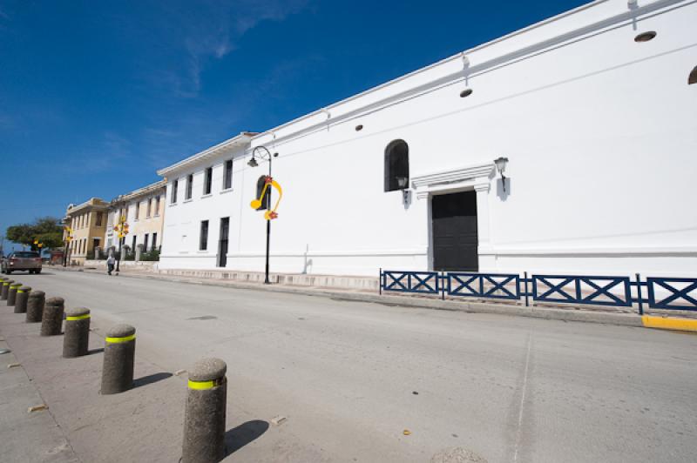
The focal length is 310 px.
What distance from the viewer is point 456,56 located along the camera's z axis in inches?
555

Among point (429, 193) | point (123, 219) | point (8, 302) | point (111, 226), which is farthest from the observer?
point (111, 226)

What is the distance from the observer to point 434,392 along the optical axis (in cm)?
349

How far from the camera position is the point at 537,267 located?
11.3 meters

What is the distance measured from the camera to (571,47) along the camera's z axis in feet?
38.0

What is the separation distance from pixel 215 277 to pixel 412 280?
13.2 metres

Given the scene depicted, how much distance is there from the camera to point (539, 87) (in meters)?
12.1

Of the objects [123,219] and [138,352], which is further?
[123,219]

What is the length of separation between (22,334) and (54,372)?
311 centimetres

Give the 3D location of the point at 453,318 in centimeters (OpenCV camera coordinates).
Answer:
(272, 225, 797)

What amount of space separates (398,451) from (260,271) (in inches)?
768

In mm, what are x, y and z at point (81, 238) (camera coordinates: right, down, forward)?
(-42592, 1042, 49031)

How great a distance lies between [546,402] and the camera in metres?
3.24

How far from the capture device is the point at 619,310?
7.95 m

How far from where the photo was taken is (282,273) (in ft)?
63.7

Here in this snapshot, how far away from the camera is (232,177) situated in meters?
24.3

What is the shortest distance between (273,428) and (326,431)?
0.48 metres

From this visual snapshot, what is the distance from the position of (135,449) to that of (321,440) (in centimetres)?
149

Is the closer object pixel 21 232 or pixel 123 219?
pixel 123 219

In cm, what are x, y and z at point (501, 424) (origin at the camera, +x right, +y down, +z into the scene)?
(140, 176, 281)

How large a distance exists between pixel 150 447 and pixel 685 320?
32.1 ft

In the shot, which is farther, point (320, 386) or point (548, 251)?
point (548, 251)

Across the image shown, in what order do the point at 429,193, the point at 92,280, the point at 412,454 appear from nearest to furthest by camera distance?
the point at 412,454 → the point at 429,193 → the point at 92,280
